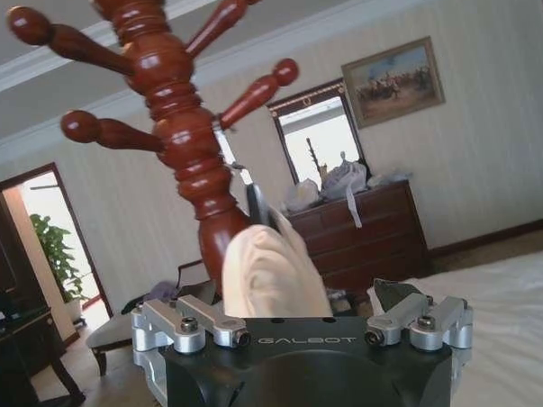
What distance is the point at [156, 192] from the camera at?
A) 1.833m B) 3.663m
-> B
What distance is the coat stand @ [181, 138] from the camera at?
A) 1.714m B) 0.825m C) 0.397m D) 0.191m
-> C
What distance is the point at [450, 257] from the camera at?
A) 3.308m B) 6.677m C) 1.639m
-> A
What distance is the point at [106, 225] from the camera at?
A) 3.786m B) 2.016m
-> A
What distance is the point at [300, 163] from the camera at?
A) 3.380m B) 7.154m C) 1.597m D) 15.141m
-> A
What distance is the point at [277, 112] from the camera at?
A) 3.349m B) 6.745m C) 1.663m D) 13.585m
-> A
